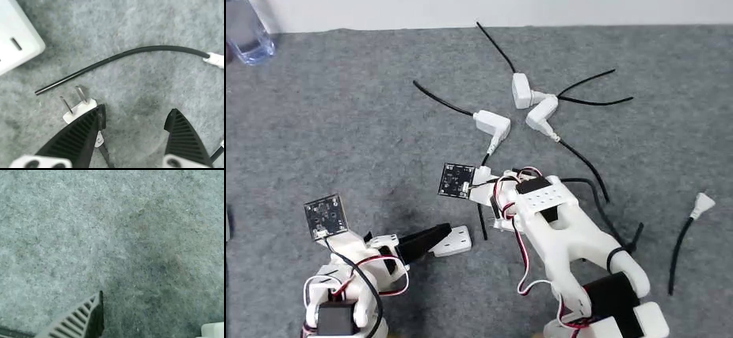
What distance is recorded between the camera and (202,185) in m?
0.203

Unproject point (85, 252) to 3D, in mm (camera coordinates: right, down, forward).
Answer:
(-18, -1, 165)

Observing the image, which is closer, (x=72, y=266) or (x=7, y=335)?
(x=7, y=335)

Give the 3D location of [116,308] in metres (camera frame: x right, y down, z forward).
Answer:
(0.003, 0.035, 0.157)

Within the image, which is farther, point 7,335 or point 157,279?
point 157,279

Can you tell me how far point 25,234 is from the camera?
0.533ft

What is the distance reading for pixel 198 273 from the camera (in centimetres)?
17.6

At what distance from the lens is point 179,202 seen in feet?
0.633

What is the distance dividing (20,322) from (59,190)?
0.296ft

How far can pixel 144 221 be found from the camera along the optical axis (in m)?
0.181

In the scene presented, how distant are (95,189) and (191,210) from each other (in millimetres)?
77

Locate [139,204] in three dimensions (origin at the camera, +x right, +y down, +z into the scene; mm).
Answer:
(21, -37, 185)

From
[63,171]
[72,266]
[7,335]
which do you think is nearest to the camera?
[7,335]

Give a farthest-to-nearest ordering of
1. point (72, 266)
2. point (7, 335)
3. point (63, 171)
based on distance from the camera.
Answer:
point (63, 171)
point (72, 266)
point (7, 335)

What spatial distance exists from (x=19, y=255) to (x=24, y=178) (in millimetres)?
54

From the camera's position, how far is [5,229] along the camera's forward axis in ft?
0.529

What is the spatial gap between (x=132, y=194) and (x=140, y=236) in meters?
0.034

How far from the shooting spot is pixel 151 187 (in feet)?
0.631

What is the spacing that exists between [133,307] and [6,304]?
7.5 centimetres

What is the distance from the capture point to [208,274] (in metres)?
0.177

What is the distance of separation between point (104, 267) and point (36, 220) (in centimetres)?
5.4

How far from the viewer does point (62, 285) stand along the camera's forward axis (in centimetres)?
15.6
